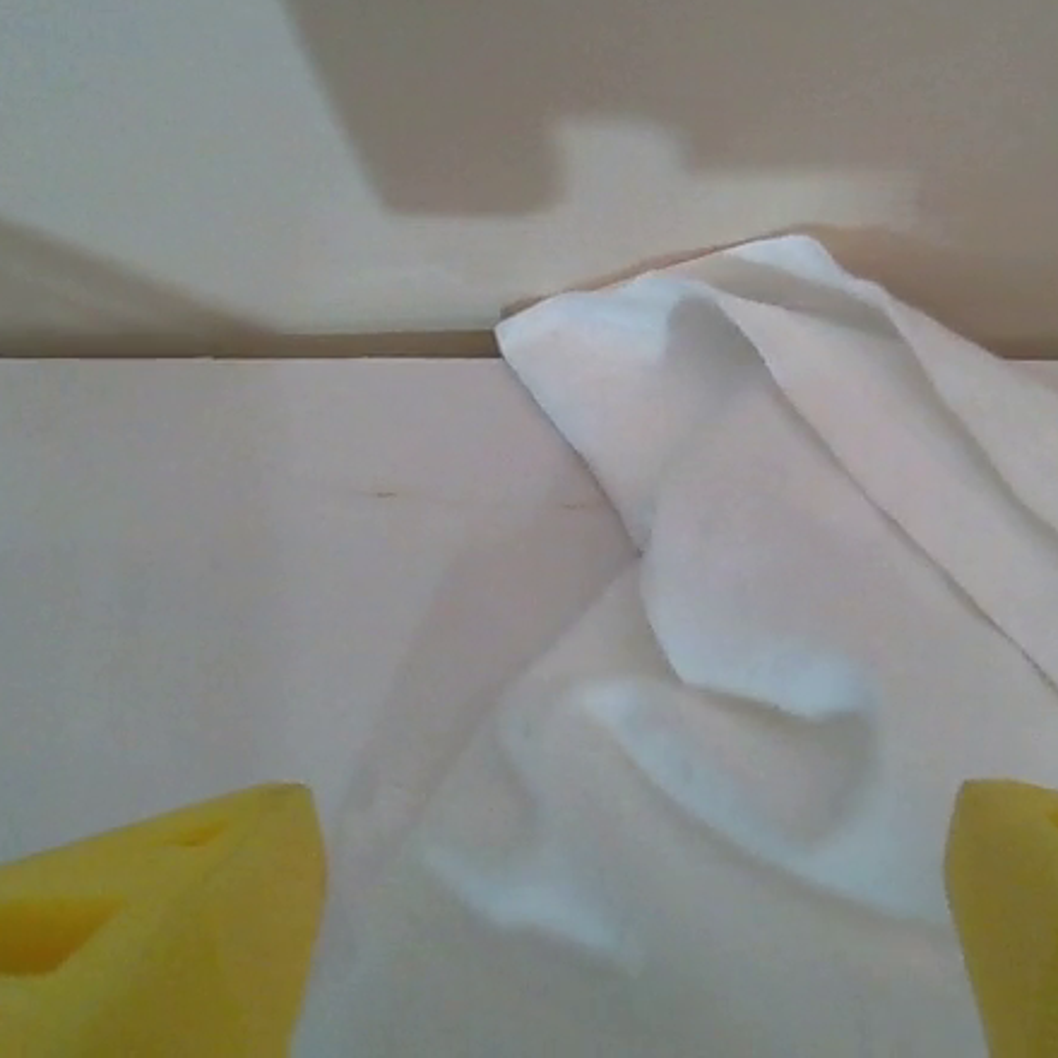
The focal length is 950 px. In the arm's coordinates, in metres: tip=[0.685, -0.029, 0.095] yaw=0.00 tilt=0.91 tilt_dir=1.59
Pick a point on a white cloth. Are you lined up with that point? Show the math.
White cloth: at (919, 578)
Where the gripper would land if lowered vertically: (644, 873)
Error right in the image ≈ 0.048 m
Error up in the image ≈ 0.046 m
Image right, in the arm's axes = (cos(yaw), sin(yaw)) = (cos(0.00), sin(0.00)) = (1.000, 0.000)
Image up, in the arm's axes = (-sin(yaw), cos(yaw)) = (0.000, 1.000)
Move = error right × image right + error up × image up = 0.048 × (1.000, 0.000) + 0.046 × (0.000, 1.000) = (0.048, 0.046) m
New position = tip + move = (0.685, -0.029) + (0.048, 0.046) = (0.733, 0.017) m
Length of the move = √(0.048² + 0.046²) = 0.066 m
Lined up (within 0.02 m)? 0.066 ≥ 0.02, so no
